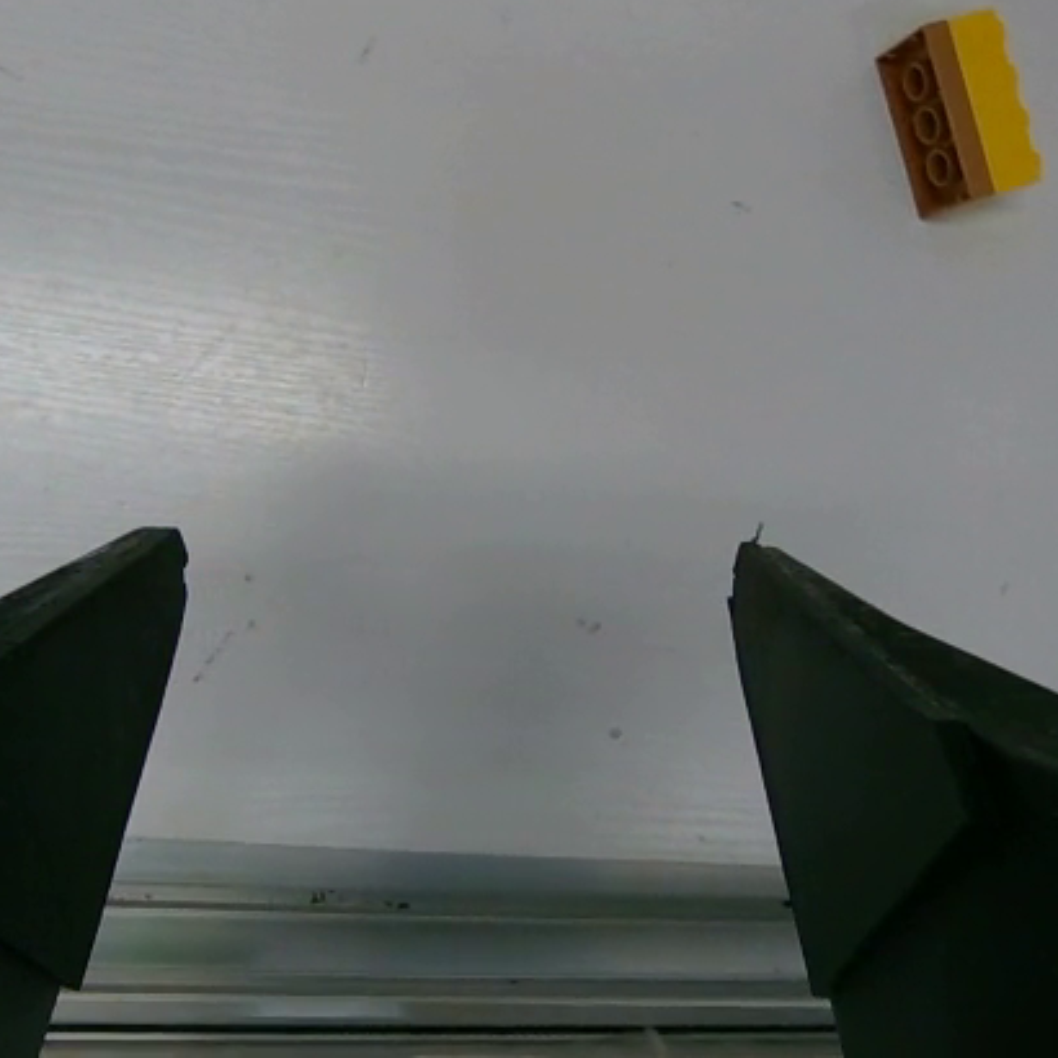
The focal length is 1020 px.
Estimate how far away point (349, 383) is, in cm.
34.4
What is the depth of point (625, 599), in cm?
36.0
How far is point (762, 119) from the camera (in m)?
0.370
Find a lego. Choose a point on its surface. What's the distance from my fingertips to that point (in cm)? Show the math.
Where the fingertips would meet: at (451, 561), depth ≈ 14.9 cm
Lego: at (961, 117), depth ≈ 35.0 cm
Forward = object depth - fingertip depth = 35.0 - 14.9 = 20.1 cm
Right of the fingertips ≈ 16.9 cm
Down from the fingertips ≈ -13.1 cm
Total distance = √(forward² + right² + down²) = √(20.1² + 16.9² + (-13.1)²) = 29.3 cm
